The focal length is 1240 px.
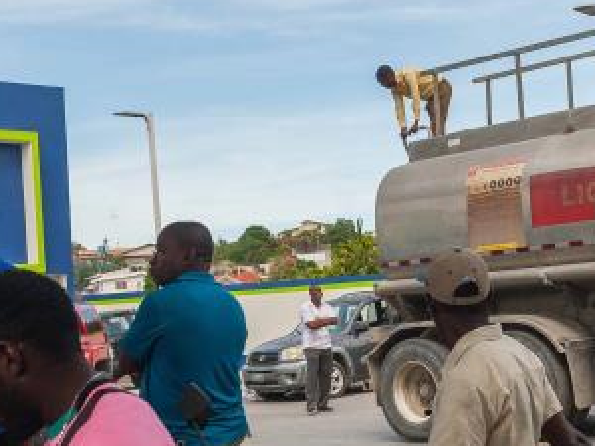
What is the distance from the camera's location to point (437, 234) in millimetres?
12350

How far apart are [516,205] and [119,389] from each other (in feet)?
32.1

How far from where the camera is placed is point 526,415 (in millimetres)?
3578

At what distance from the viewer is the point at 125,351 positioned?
549 centimetres

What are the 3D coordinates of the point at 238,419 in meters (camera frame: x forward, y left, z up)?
(5.42, 0.25, -0.86)

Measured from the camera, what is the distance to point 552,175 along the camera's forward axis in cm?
1143

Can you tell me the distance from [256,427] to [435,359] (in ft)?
11.7

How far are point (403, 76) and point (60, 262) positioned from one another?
12.7m

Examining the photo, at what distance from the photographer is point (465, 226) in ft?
39.9

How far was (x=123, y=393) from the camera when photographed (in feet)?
7.38

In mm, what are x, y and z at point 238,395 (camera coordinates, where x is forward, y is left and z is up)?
(5609, 259, -780)

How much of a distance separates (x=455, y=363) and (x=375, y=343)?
32.6 feet

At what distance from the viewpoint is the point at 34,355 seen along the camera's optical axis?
2.37 m

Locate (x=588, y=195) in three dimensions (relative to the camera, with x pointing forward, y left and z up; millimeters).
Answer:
(11117, -2648, 254)

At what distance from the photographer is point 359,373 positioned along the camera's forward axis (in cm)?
1884

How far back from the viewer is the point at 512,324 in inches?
449

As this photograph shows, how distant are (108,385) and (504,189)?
32.4 ft
